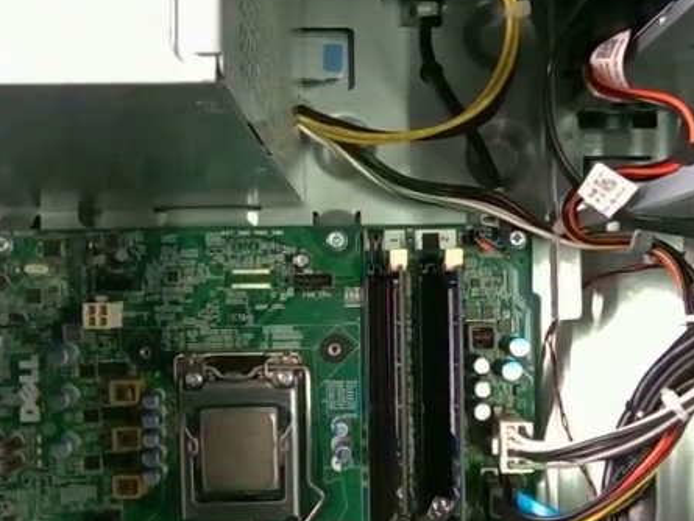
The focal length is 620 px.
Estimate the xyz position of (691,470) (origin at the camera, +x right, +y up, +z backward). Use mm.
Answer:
(152, -92, -257)

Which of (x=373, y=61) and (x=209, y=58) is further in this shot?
(x=373, y=61)

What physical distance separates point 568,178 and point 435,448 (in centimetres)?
12.0

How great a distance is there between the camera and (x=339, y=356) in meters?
0.247

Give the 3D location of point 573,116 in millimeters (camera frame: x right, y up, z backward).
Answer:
(94, 60, -255)

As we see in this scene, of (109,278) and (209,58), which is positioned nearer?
(209,58)

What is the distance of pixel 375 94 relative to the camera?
0.263 meters

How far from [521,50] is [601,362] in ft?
0.450

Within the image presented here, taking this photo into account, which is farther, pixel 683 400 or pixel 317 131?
pixel 317 131

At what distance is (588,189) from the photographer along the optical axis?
183 millimetres

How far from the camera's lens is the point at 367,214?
0.849 ft

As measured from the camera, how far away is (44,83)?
0.110 metres

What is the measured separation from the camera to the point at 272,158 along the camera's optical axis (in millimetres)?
172

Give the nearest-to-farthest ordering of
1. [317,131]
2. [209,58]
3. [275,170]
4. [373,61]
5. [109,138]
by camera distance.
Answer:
[209,58] → [109,138] → [275,170] → [317,131] → [373,61]

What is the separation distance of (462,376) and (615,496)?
0.207ft

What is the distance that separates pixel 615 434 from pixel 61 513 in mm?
211

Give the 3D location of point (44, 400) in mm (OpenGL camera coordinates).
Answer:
(-119, -55, -247)

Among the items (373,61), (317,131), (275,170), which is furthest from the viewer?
(373,61)

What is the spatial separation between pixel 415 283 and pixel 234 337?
7.5 cm

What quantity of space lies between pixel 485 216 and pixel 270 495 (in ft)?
0.458

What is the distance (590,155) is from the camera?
25.4cm

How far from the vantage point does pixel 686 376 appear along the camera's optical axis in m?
0.192

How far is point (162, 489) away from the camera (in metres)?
0.244
